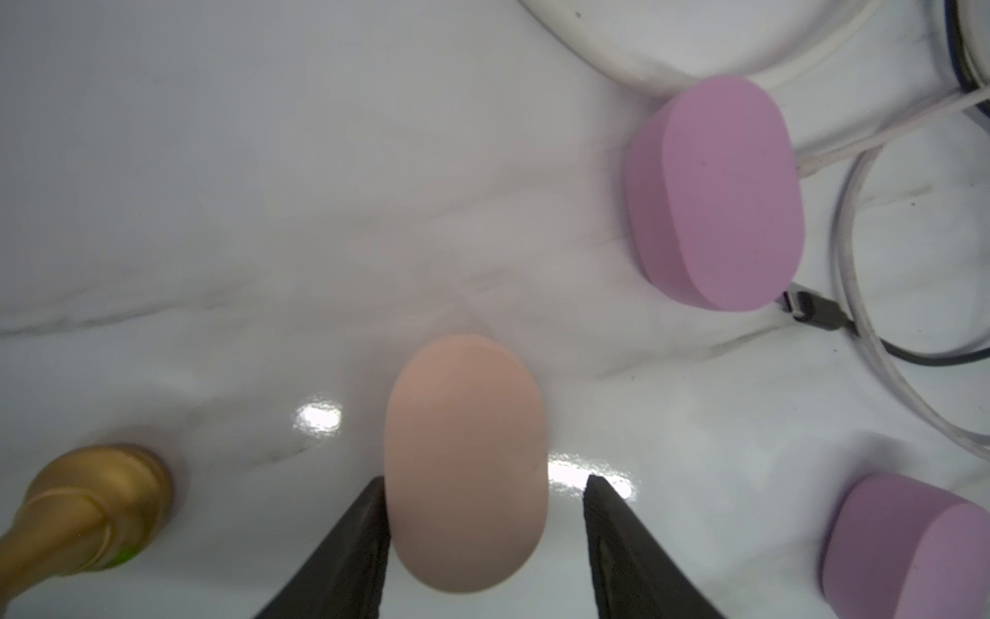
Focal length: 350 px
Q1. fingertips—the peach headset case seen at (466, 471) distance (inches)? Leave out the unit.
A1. 0.7

